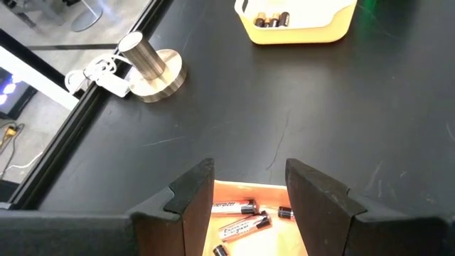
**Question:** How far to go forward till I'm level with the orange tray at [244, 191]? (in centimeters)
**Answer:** about 10.4 centimeters

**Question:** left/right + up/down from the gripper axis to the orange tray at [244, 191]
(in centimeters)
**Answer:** right by 0.5 centimeters / down by 8.4 centimeters

